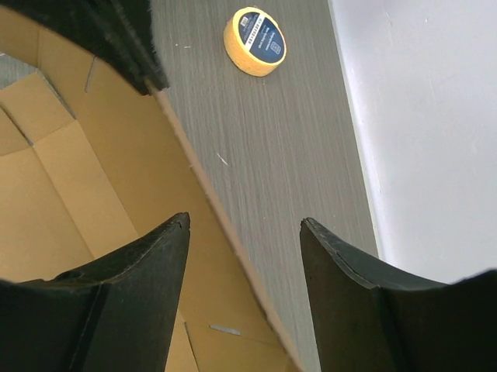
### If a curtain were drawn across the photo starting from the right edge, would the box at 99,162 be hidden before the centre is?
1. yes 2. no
2

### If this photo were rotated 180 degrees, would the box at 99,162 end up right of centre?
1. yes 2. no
1

